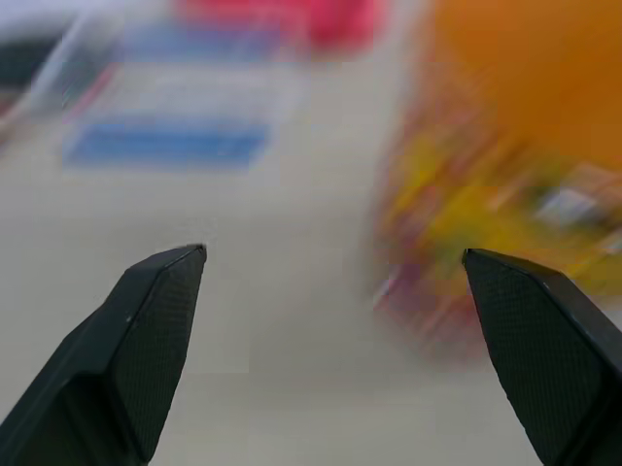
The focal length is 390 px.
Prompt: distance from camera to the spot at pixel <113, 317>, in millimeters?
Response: 64 mm.

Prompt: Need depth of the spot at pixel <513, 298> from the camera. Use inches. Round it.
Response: 3 in.

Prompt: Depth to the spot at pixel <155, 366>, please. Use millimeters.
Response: 70 mm.

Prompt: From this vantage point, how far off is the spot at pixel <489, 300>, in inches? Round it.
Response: 4 in.

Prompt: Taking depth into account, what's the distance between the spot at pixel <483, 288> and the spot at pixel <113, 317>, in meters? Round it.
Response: 0.08 m.

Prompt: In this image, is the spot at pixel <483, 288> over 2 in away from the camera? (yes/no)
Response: Yes.

